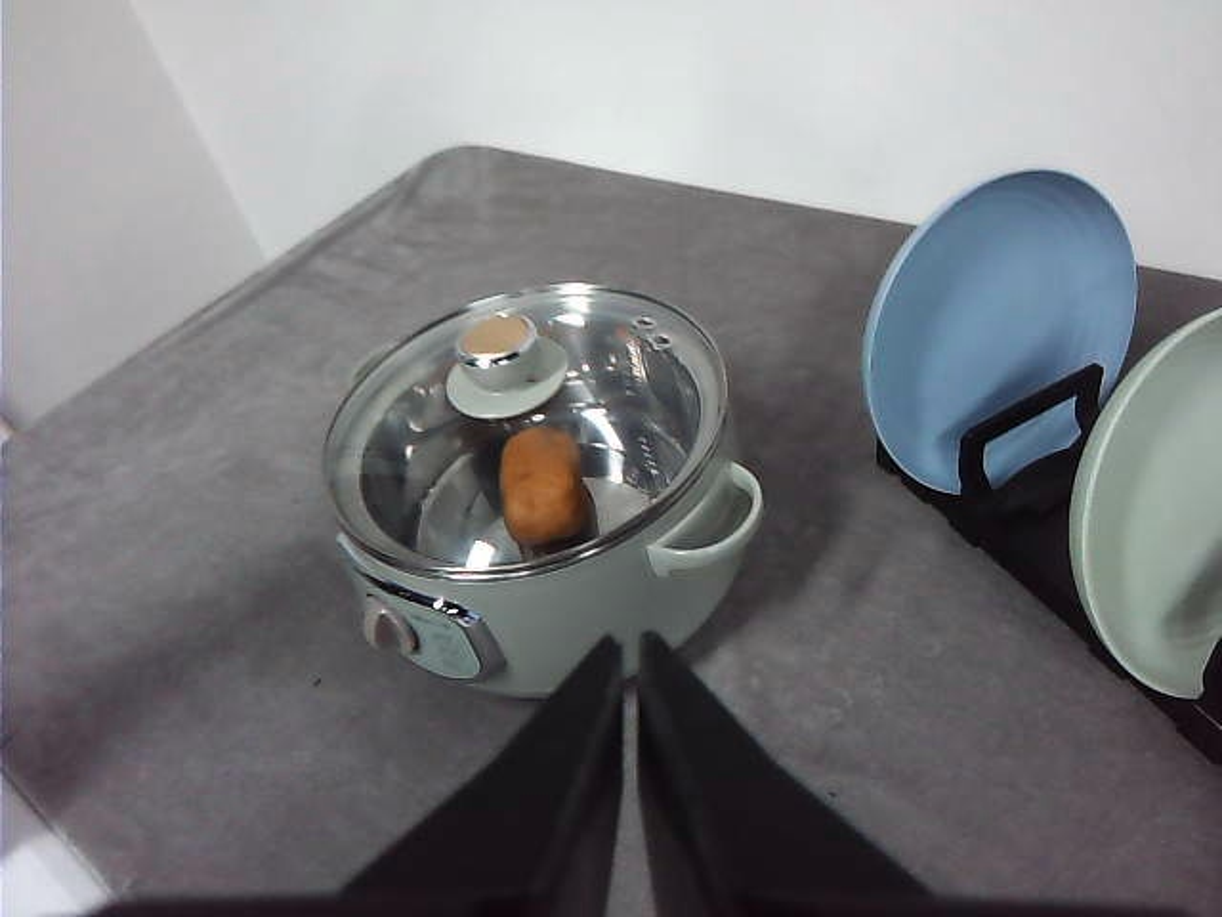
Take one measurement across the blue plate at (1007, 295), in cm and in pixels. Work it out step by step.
Real span: about 19.1 cm
Edges: (868, 405), (1125, 231)
Span in pixels = sqrt((1125 - 868)^2 + (405 - 231)^2) = 310 px
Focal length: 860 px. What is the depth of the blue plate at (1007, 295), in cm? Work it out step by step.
Depth = focal length * real span / span in pixels = 860 * 19.1 / 310 = 53.0 cm
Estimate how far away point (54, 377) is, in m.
1.321
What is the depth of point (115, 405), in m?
0.820
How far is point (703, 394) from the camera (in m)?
0.498
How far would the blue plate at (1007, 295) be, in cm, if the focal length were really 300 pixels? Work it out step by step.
Depth = focal length * real span / span in pixels = 300 * 19.1 / 310 = 18.5 cm
